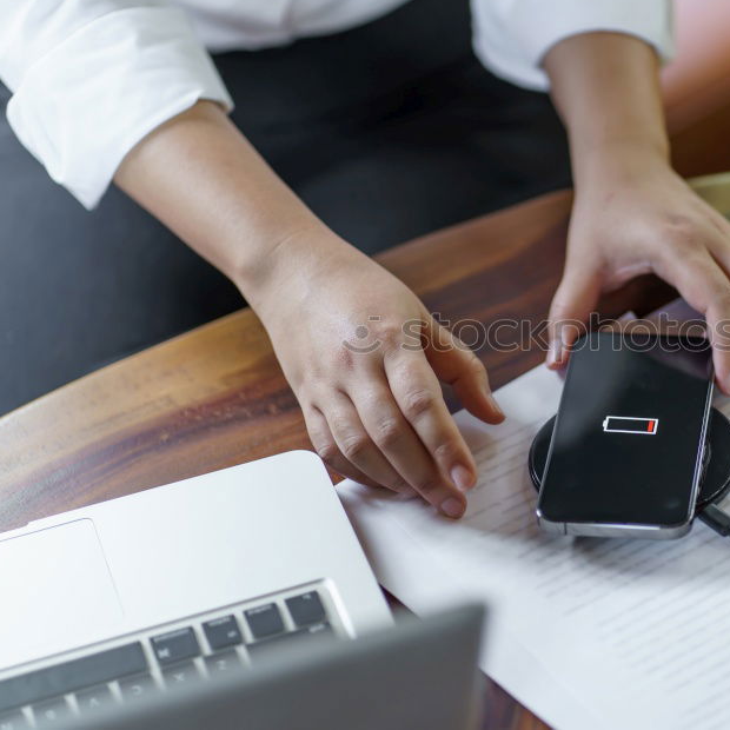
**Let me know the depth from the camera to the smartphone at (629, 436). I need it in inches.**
It's 36.3 in away.

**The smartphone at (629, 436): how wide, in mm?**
Probably around 83 mm.

